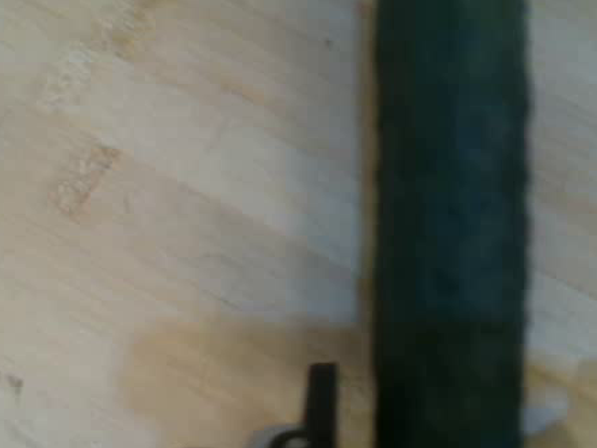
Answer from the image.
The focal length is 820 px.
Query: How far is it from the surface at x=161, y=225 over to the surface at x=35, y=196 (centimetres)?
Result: 3.7 centimetres
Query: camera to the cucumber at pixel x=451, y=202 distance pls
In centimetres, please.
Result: The cucumber at pixel x=451, y=202 sits about 21.4 centimetres away.
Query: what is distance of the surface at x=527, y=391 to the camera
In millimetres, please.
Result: Roughly 220 millimetres.
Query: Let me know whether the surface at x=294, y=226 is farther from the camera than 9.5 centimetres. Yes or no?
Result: yes
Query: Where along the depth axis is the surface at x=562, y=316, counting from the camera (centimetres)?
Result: Around 22.4 centimetres.
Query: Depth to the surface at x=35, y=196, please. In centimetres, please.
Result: 23.8 centimetres.
